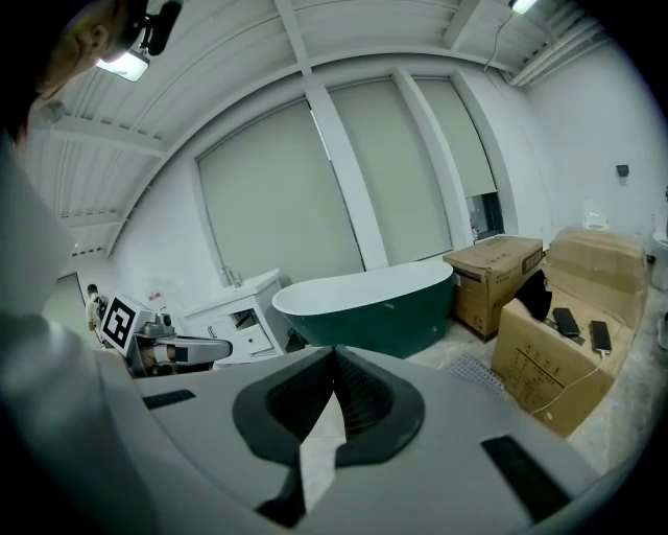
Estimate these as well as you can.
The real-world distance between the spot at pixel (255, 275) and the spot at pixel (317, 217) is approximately 0.92 m.
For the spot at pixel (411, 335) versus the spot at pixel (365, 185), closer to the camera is the spot at pixel (411, 335).
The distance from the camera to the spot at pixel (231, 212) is 1.49 m.
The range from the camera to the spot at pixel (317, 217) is 1.48 m.
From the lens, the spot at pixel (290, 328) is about 1.39 m away.
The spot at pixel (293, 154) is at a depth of 1.33 m.
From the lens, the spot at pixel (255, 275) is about 1.62 m away.
